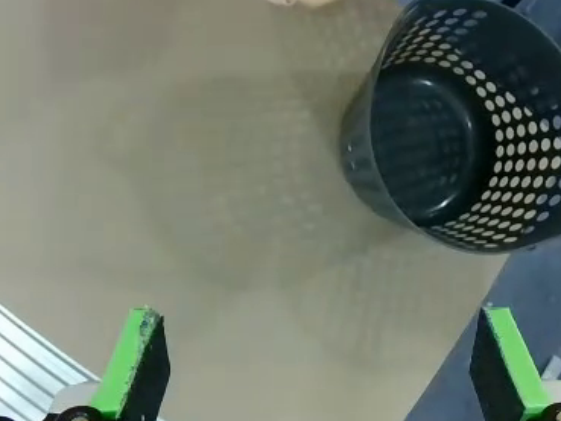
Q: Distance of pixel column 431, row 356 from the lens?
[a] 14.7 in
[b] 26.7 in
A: b
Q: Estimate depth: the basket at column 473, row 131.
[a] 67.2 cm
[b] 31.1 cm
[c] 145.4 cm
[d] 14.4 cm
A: a
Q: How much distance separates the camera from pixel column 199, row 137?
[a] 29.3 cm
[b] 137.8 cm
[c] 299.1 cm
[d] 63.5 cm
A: d
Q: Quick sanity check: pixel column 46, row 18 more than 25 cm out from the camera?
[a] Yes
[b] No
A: a
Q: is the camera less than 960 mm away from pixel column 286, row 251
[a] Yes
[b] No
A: a
